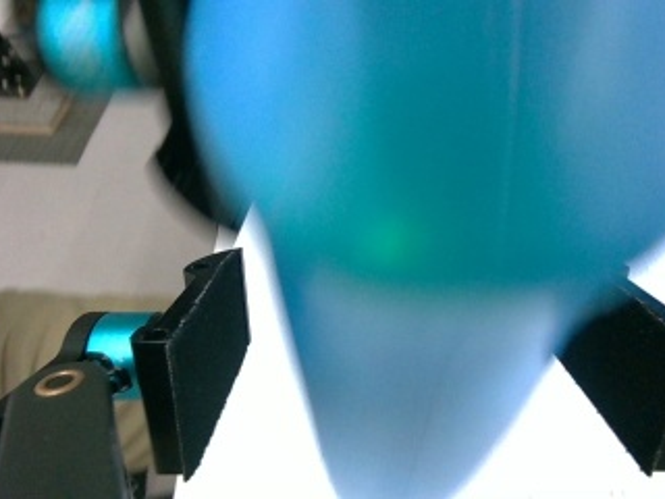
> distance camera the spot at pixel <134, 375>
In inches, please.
2.8 inches.
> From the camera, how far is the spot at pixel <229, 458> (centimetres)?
24.3 centimetres.
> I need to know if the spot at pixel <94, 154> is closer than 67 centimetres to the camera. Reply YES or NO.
NO.
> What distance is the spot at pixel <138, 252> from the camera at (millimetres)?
1158 millimetres.
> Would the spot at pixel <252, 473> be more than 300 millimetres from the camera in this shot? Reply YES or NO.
NO.
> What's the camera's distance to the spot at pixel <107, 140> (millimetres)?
1392 millimetres.
